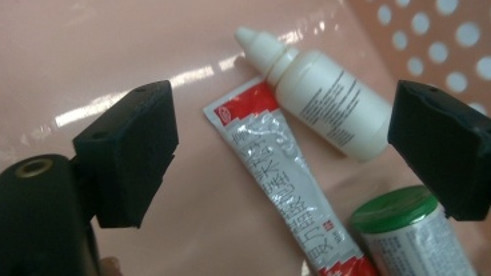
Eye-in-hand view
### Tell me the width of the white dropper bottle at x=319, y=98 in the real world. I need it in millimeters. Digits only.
28

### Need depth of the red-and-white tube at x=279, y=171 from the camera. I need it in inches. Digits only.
5.0

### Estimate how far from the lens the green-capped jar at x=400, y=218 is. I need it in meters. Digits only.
0.109

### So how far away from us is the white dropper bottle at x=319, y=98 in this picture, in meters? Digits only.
0.122

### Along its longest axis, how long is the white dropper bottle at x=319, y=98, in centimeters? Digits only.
8.2

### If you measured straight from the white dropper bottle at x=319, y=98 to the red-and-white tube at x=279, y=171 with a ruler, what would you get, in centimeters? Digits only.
3.6

